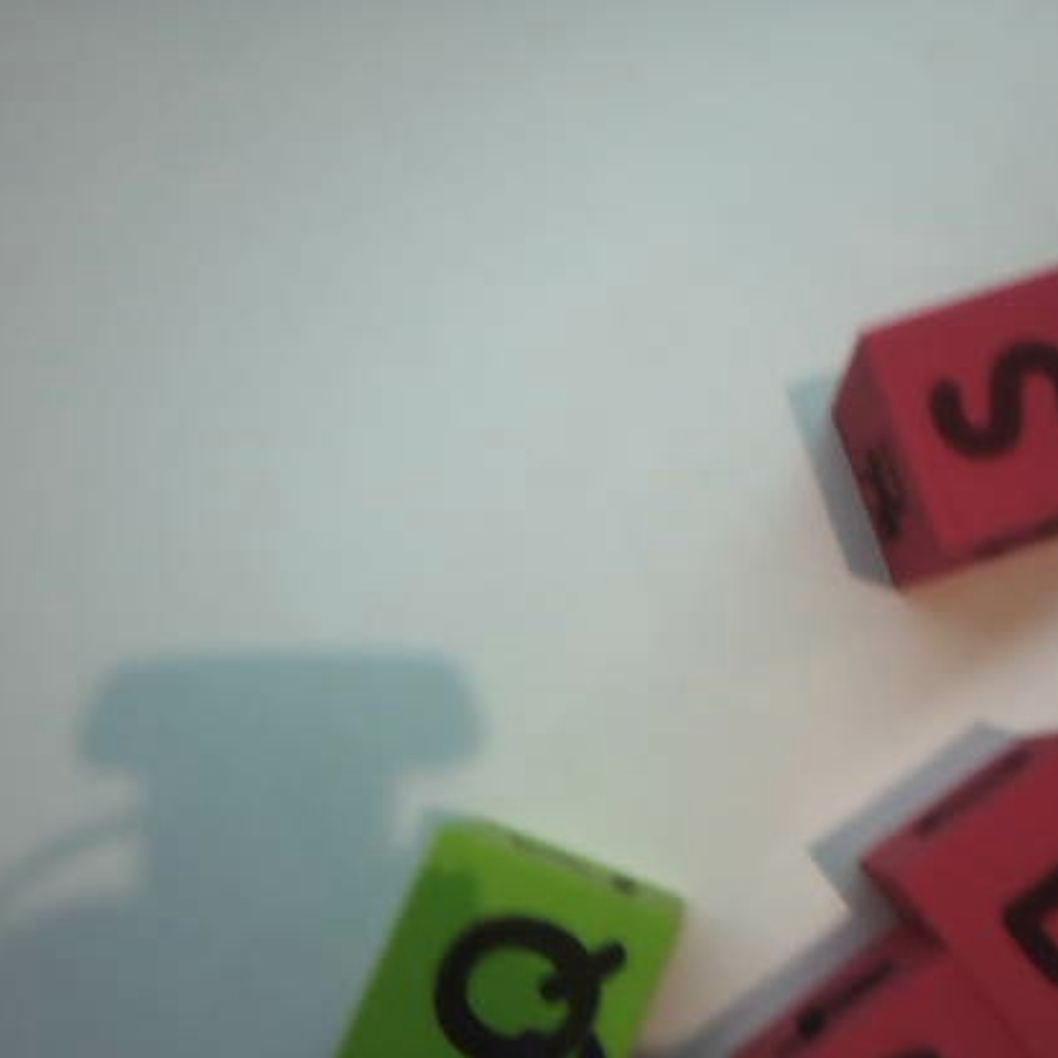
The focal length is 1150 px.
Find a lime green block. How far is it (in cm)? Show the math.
Position in the image: (521, 936)
Edges: (394, 936), (635, 1033)
Apparent size = √((635 − 394)² + (1033 − 936)²) = 260 px
True size ≈ 5.0 cm
Depth = focal length × true size / apparent size = 1150 × 5.0 / 260 = 22.1 cm
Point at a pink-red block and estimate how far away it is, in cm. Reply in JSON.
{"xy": [1051, 873], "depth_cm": 22.3}
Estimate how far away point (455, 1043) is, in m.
0.220
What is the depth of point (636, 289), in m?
0.293
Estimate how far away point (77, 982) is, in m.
0.270
